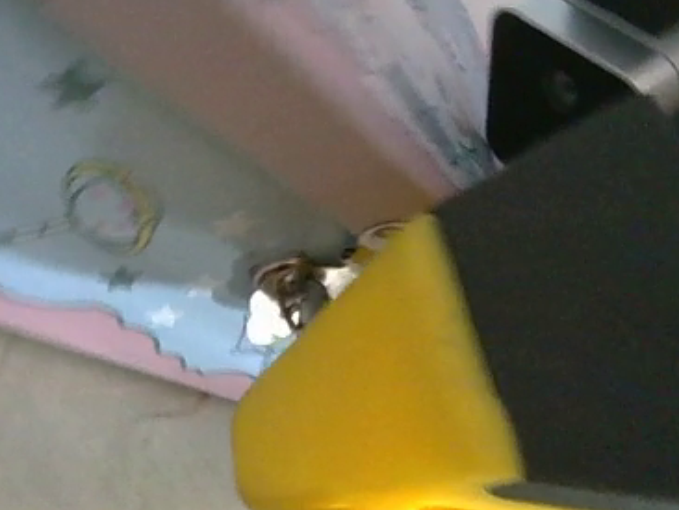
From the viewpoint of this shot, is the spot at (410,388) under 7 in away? yes
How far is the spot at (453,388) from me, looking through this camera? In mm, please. 77 mm
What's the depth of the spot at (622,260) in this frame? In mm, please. 82 mm
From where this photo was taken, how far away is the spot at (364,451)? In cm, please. 8.2 cm
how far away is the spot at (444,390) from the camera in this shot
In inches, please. 3.1 in
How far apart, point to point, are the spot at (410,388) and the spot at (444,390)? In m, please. 0.005 m
